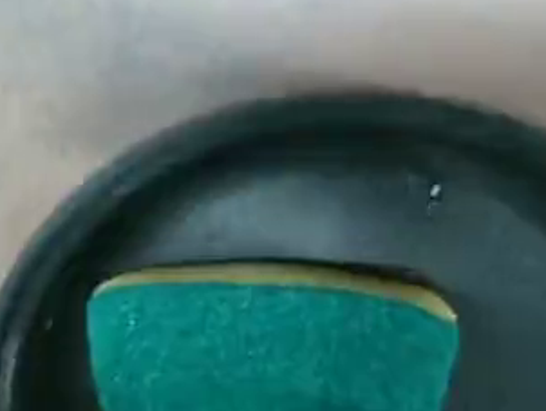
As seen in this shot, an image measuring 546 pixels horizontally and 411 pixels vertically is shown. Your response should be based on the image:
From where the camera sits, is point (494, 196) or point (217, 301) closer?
point (217, 301)

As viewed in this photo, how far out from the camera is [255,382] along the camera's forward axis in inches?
4.75

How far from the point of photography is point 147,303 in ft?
0.40

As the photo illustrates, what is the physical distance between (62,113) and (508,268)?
10.3cm

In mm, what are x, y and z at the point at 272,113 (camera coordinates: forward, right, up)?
(123, 0, 16)

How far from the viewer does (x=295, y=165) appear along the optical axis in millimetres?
148

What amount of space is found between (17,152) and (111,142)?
0.075 ft

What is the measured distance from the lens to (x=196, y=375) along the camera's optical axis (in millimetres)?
121

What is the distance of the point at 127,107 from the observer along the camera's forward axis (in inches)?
6.14

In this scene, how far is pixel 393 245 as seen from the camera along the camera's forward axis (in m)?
0.15

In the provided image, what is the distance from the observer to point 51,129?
161 mm

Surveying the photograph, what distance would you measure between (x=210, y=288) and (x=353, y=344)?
27mm

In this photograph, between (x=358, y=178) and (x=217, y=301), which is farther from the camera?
(x=358, y=178)

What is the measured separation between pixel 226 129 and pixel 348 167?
32mm

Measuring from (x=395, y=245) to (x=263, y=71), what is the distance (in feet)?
0.15

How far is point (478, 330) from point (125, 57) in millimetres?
97

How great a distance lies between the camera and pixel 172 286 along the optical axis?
12.2cm

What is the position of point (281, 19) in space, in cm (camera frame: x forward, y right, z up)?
(14.4, 0.2, 3.8)

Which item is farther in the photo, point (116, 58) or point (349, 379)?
point (116, 58)

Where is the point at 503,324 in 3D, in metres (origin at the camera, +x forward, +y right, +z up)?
(0.151, 0.051, -0.026)

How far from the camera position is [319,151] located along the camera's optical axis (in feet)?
0.47
